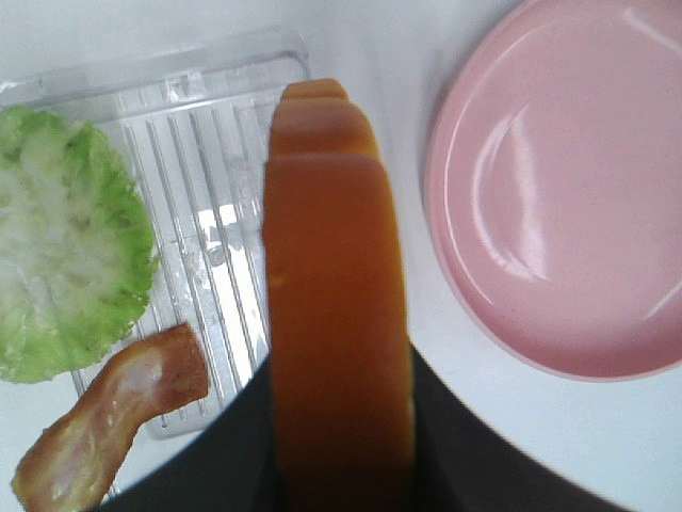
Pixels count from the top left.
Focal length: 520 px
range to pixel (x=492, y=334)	281 millimeters
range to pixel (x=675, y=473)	334 millimeters
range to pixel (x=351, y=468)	69 millimeters
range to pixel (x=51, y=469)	208 millimeters
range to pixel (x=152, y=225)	278 millimeters
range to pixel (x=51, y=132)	227 millimeters
